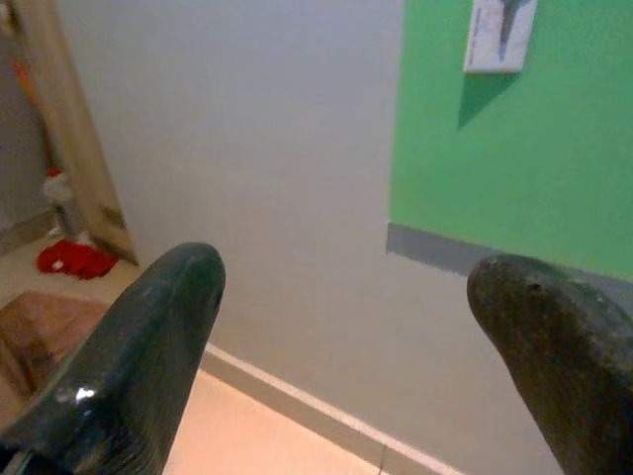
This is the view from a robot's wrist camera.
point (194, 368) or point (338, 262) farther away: point (338, 262)
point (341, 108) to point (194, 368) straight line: 419 millimeters
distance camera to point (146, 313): 66 millimeters
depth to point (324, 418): 804 millimeters
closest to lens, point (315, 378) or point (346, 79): point (346, 79)
